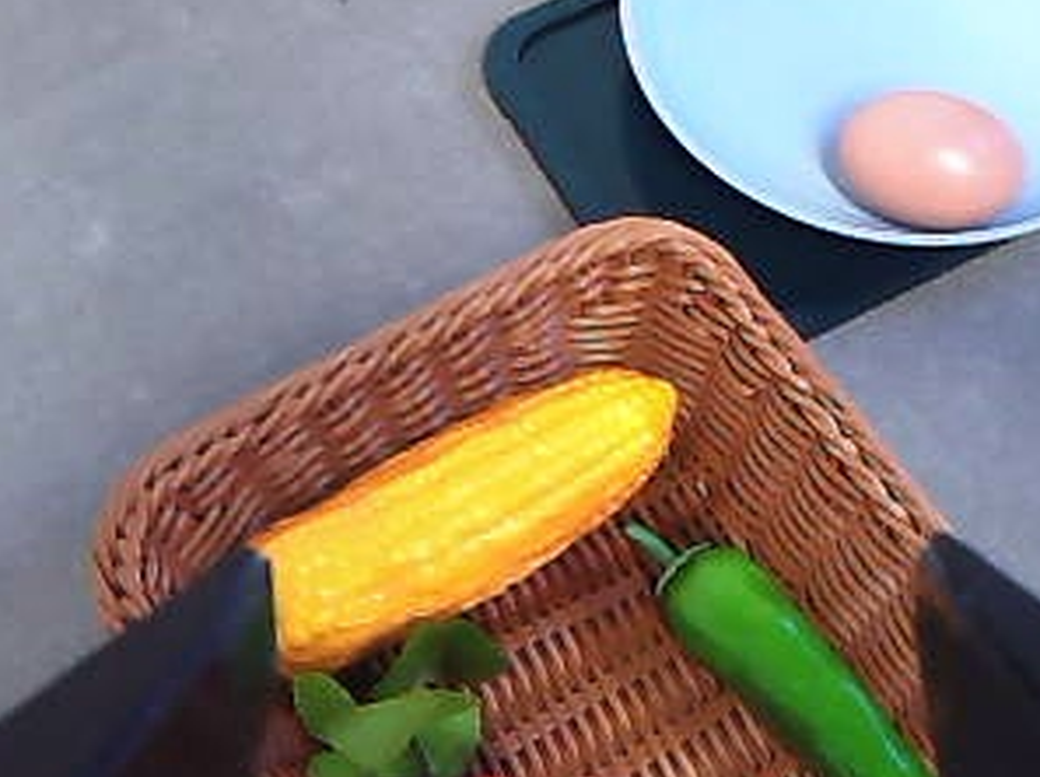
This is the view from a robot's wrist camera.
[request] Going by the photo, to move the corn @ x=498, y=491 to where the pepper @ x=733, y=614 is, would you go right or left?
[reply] right
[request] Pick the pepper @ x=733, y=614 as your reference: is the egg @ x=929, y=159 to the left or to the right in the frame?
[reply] right
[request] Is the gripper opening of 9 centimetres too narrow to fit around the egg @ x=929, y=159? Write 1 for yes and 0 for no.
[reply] 0
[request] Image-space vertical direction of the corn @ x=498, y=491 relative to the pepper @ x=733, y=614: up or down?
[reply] up
